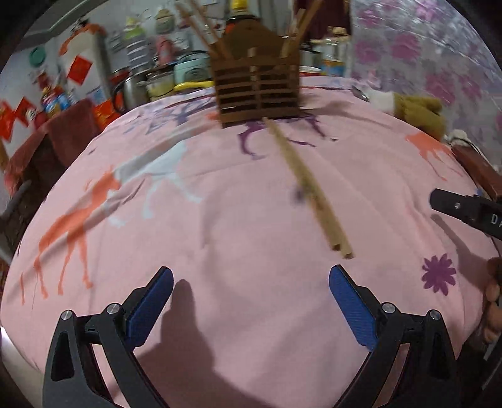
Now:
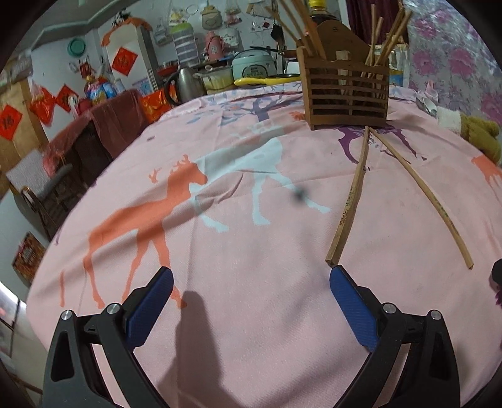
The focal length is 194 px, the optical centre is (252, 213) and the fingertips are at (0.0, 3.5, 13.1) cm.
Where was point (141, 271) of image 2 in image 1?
[70, 266]
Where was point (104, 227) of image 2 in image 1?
[49, 234]
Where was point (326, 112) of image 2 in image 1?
[235, 109]
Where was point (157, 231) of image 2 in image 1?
[80, 232]
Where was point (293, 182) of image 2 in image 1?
[182, 179]
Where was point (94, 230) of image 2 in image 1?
[42, 238]
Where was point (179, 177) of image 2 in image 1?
[101, 186]
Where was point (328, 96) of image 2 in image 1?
[236, 94]
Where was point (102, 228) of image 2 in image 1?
[47, 235]
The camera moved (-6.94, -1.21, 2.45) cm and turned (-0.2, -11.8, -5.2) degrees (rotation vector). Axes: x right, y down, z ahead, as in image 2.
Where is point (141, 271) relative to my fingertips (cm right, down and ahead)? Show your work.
Match in image 1: (70, 266)
Lens distortion: too large to triangulate
Depth ≈ 13.7 cm
Right of the camera ≈ -9.3 cm
Down from the camera ≈ 4.8 cm
Offset = (right, down, depth) − fingertips = (-9.3, 4.8, 13.7) − (0.0, 3.5, 13.1) = (-9.3, 1.3, 0.6) cm
If I closed now, would that point be between the fingertips? no
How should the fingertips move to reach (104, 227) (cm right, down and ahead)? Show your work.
Match in image 1: (49, 234)
Lens distortion: too large to triangulate
Depth ≈ 17.8 cm
Right of the camera ≈ -17.2 cm
Down from the camera ≈ 1.6 cm
Offset = (right, down, depth) − fingertips = (-17.2, 1.6, 17.8) − (0.0, 3.5, 13.1) = (-17.2, -1.9, 4.7) cm
If I closed now, would that point be between the fingertips? no
